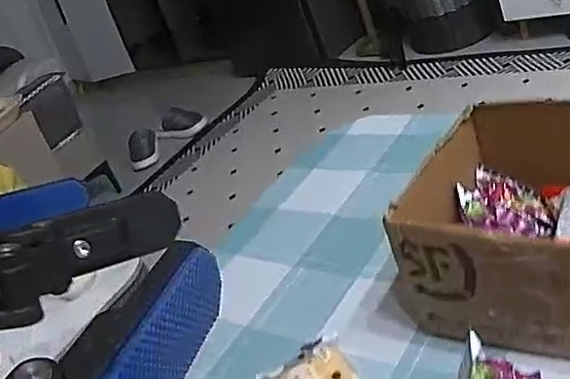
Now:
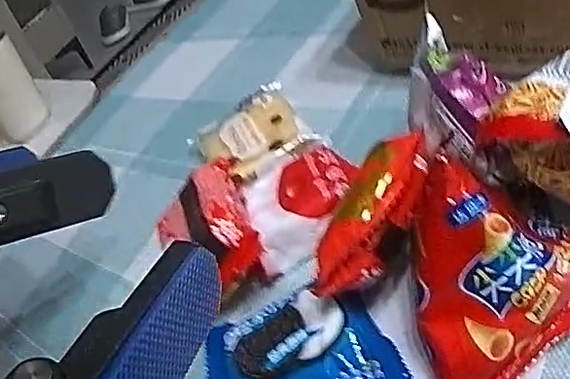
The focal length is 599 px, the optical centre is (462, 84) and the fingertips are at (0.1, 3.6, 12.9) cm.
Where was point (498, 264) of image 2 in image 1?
out of view
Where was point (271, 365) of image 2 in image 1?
out of view
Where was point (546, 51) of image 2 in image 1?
[565, 342]
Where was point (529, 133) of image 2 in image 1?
out of view
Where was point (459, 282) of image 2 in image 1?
out of view
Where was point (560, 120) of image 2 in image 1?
out of view
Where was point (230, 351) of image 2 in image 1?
out of view
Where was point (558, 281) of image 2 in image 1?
out of view
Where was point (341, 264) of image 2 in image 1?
out of view
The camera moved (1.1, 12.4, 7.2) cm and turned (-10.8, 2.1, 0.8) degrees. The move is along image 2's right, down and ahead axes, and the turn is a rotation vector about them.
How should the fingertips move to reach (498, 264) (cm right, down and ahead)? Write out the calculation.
Same point in image 1: out of view, so can't triangulate
Estimated depth ≈ 21.3 cm
Right of the camera ≈ 1.3 cm
Down from the camera ≈ 6.6 cm
From the fingertips = (right, down, depth) − fingertips = (1.3, 6.6, 21.3) − (0.1, 3.6, 12.9) = (1.2, 3.0, 8.4) cm
Between the fingers? no
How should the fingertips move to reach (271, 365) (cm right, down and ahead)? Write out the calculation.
Same point in image 1: out of view, so can't triangulate
Estimated depth ≈ 21.4 cm
Right of the camera ≈ -7.7 cm
Down from the camera ≈ 11.4 cm
From the fingertips = (right, down, depth) − fingertips = (-7.7, 11.4, 21.4) − (0.1, 3.6, 12.9) = (-7.8, 7.8, 8.5) cm
Between the fingers? no
